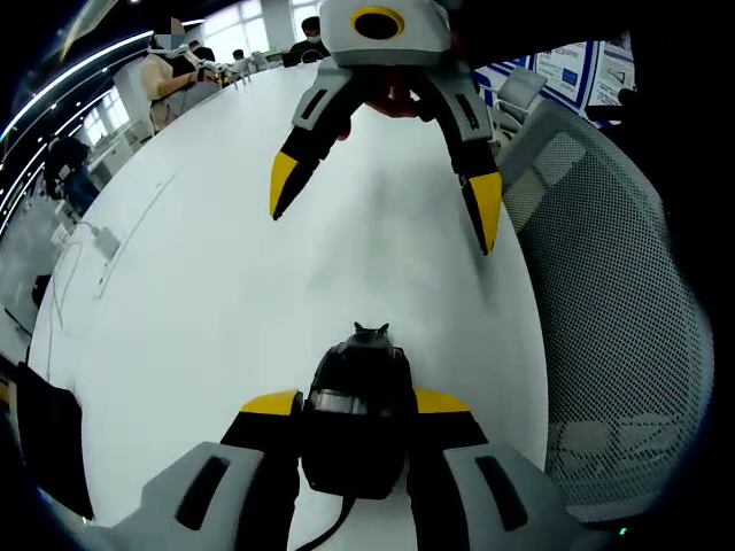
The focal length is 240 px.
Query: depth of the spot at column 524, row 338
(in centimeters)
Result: 17.8 cm
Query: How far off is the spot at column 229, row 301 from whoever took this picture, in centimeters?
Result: 21.1 cm
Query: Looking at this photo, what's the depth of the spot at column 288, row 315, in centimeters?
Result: 20.4 cm
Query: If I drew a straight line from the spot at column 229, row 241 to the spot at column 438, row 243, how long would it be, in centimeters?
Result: 23.0 cm
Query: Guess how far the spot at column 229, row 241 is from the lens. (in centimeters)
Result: 24.9 cm
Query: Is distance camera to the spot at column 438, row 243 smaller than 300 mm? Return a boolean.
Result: True
